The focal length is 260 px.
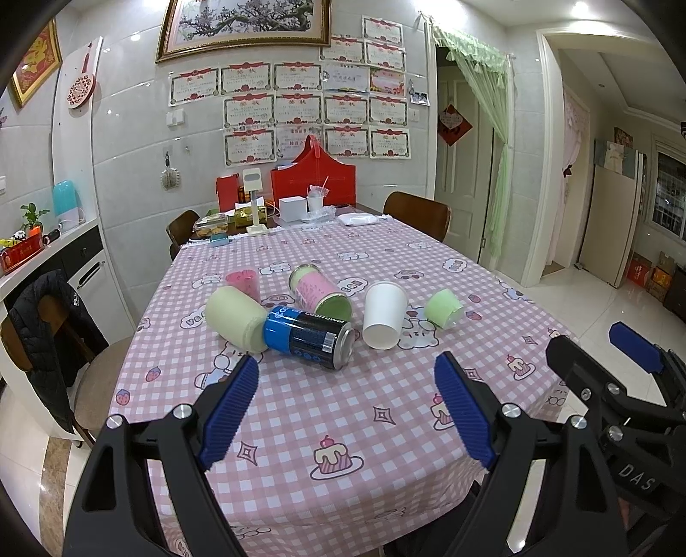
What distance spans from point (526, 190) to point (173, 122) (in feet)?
8.52

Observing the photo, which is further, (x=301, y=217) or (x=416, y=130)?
(x=416, y=130)

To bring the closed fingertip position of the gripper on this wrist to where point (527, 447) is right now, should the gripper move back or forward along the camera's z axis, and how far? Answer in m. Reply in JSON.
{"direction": "back", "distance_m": 0.076}

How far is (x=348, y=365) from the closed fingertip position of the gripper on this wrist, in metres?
0.24

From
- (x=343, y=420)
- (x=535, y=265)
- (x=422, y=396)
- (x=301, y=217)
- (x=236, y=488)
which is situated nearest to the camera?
(x=236, y=488)

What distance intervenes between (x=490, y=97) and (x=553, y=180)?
857 millimetres

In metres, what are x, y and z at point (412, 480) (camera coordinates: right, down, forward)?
(0.067, 0.196, 0.207)

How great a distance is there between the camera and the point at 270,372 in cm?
34.2

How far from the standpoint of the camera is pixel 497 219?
6.804 feet

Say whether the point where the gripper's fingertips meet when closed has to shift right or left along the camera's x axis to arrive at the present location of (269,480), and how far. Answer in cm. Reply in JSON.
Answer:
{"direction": "left", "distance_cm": 7.5}

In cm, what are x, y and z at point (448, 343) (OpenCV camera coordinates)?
(16.2, 9.0, 38.9)

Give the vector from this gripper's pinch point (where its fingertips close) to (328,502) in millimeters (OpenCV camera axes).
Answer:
(-16, 168, 56)

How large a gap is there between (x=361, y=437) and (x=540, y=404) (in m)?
0.28

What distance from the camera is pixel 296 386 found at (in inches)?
12.65

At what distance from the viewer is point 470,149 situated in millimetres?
2028

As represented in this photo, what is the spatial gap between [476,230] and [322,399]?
8.158 ft

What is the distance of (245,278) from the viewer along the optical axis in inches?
17.22

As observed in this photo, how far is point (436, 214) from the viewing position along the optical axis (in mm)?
1007

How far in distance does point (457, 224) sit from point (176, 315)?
2.55 metres

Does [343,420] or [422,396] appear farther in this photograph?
[422,396]

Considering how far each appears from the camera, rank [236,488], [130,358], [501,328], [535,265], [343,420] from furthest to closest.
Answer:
[535,265] > [501,328] > [130,358] > [343,420] > [236,488]

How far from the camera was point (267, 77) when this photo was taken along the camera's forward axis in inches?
40.58

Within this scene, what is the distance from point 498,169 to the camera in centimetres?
192.4

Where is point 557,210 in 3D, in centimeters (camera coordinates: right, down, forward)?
(192.1, -69.6, 175.3)

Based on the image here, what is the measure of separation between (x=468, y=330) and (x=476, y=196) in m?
2.25

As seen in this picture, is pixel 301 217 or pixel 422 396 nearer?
pixel 422 396

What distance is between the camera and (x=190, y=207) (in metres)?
1.21
